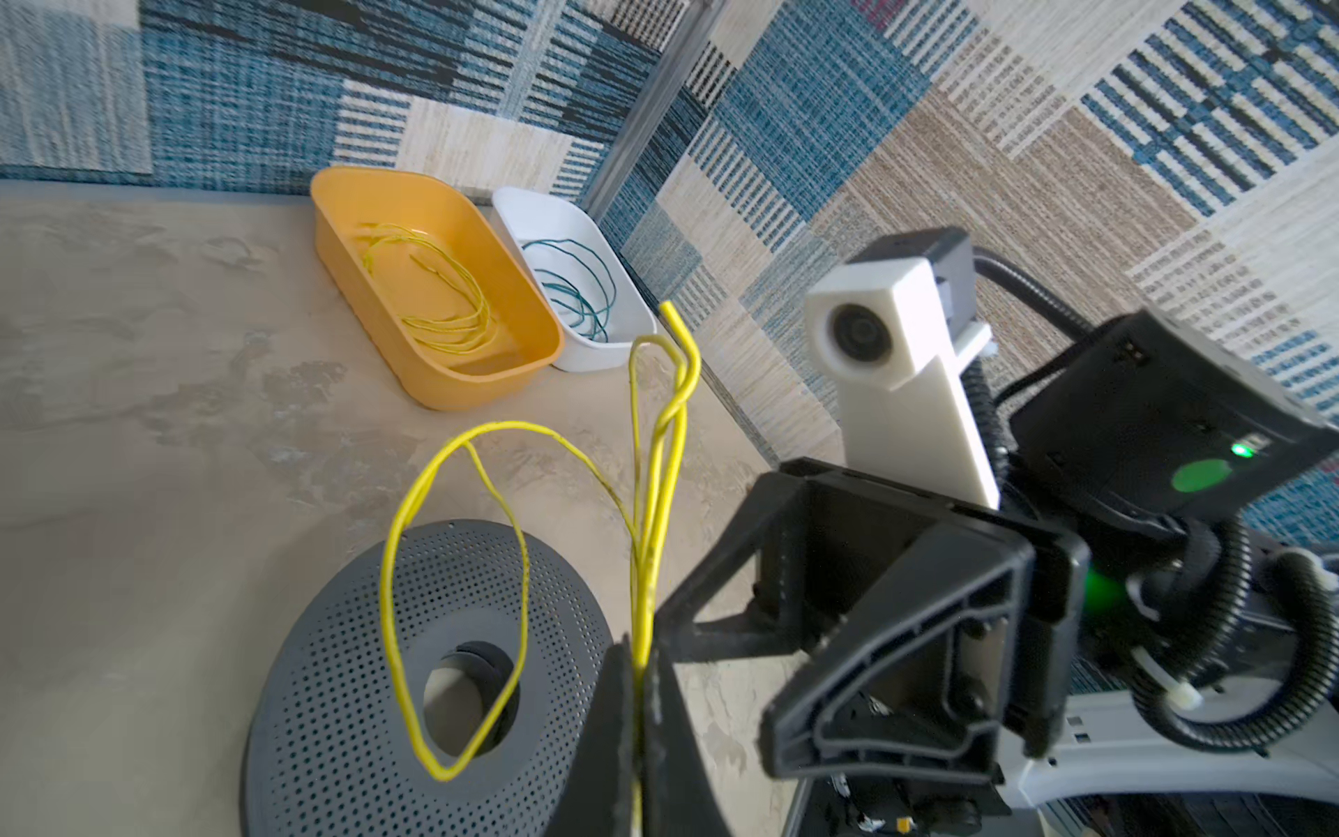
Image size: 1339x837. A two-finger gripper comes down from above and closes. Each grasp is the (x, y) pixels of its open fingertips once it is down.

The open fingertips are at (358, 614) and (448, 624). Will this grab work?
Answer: No

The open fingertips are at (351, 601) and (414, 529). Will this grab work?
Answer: No

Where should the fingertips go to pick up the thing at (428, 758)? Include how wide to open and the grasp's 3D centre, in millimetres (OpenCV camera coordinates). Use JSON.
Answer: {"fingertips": [[326, 591], [432, 587]], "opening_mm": 53, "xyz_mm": [-145, 97, 262]}

